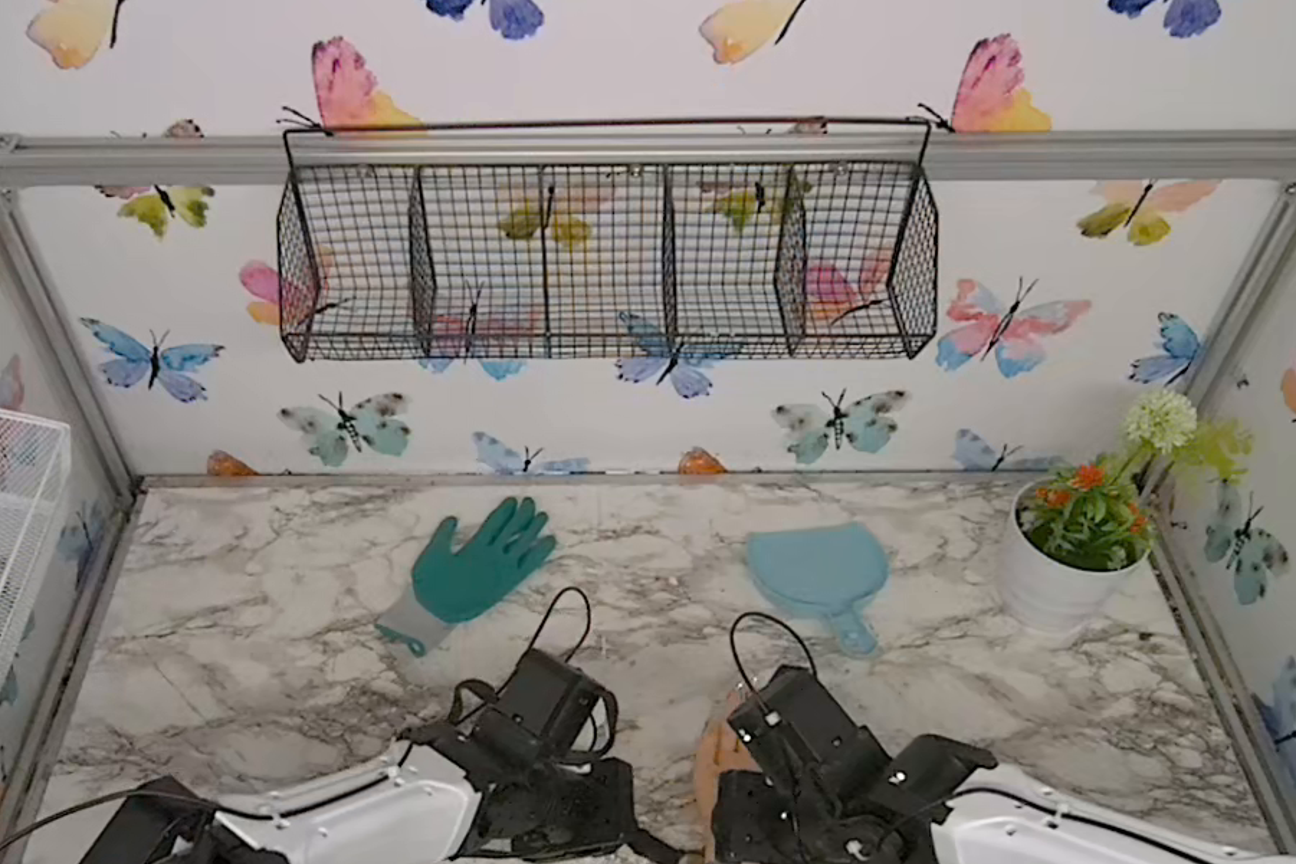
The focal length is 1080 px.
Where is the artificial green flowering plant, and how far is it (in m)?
(1069, 513), 0.974 m
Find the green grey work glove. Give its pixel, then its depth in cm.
(452, 584), 113.5 cm
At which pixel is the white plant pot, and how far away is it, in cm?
(1078, 557), 103.1 cm
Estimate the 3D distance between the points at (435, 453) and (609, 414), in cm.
20.7
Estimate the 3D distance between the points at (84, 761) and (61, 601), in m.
0.244
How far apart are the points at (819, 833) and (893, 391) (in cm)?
64.7
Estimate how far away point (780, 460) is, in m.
1.265
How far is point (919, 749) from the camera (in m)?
0.646
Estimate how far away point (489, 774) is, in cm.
67.2
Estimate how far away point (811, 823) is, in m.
0.703
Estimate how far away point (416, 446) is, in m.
1.247
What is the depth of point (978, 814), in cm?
58.0
